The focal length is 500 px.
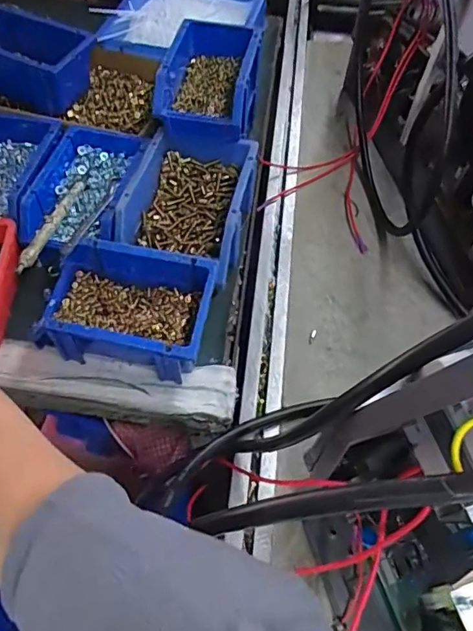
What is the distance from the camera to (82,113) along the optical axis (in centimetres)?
62.8

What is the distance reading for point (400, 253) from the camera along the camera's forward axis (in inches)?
23.93

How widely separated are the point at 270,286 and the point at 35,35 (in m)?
0.45

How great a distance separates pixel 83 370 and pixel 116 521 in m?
0.31

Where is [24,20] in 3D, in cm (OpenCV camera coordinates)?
(-27.5, -38.4, 60.8)

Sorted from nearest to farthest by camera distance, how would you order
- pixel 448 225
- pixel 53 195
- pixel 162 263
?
pixel 162 263
pixel 53 195
pixel 448 225

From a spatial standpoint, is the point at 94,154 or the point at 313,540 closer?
the point at 313,540

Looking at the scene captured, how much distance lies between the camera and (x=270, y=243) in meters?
0.62

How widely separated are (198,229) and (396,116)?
392mm

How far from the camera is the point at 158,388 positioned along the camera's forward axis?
1.553 ft

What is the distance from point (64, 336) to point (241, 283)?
20.4 cm

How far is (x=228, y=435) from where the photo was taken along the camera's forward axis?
45.9 centimetres

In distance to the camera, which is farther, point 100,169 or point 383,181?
point 383,181

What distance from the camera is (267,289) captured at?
580 millimetres

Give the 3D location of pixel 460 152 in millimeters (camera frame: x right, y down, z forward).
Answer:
(283, -208, 623)

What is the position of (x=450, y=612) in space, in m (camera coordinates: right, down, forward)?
(0.154, 0.213, 0.382)

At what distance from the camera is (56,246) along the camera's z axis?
1.697 feet

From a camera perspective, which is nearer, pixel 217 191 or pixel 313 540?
pixel 313 540

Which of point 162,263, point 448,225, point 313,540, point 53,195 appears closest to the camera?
point 313,540

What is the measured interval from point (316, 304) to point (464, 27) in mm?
359

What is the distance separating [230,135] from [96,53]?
253 millimetres

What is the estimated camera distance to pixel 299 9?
3.010ft

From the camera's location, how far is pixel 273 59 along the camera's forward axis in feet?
2.62
